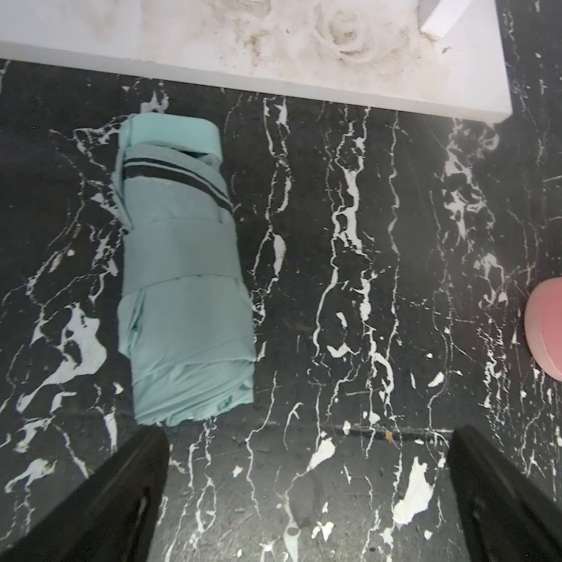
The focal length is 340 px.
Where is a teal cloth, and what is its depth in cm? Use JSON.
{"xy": [186, 329], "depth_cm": 15.8}
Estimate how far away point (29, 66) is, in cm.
21.2
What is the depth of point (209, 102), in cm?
24.1
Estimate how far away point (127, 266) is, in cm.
17.2
